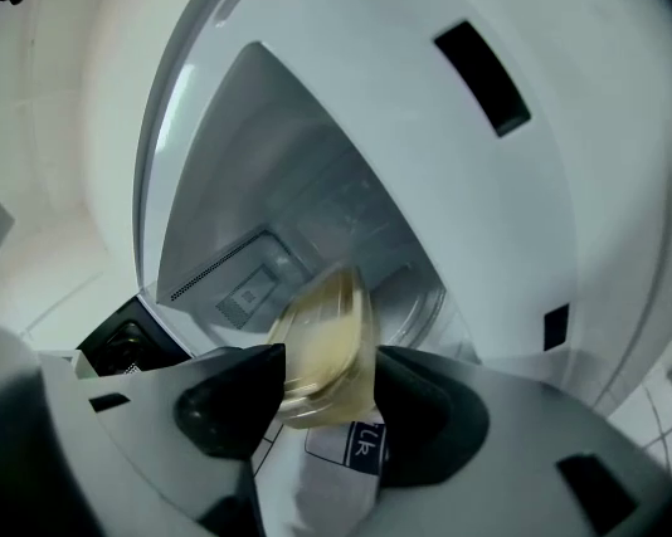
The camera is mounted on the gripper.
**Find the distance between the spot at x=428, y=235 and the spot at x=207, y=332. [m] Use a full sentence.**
Taking depth into account, the spot at x=428, y=235 and the spot at x=207, y=332 are 0.287 metres apart.

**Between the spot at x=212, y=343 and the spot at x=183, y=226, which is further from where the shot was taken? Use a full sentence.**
Of the spot at x=183, y=226 and the spot at x=212, y=343, the one farther from the camera is the spot at x=212, y=343.

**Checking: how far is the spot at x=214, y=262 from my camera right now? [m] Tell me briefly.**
The spot at x=214, y=262 is at a depth of 0.262 metres.

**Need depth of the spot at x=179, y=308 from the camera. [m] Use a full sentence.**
The spot at x=179, y=308 lies at roughly 0.202 metres from the camera.

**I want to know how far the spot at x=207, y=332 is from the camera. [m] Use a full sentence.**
Along the camera's viewing axis, the spot at x=207, y=332 is 0.225 metres out.

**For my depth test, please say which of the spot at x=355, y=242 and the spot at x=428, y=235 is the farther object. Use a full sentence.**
Between the spot at x=355, y=242 and the spot at x=428, y=235, the object deeper in the scene is the spot at x=355, y=242.

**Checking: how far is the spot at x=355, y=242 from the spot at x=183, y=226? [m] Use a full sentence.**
The distance from the spot at x=355, y=242 to the spot at x=183, y=226 is 0.297 metres.

